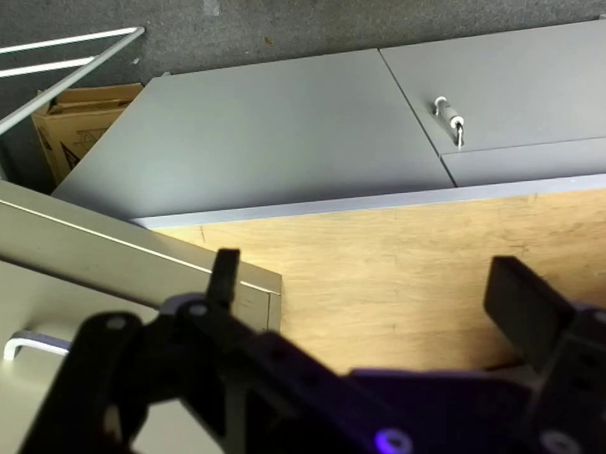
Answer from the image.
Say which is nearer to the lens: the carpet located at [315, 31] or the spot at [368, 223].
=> The spot at [368, 223]
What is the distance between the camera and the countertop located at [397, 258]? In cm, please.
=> 60.8 cm
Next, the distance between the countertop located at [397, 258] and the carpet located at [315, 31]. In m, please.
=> 0.994 m
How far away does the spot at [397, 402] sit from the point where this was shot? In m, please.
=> 0.087 m
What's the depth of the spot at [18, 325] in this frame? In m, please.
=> 0.381 m
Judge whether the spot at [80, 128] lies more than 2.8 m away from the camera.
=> Nope
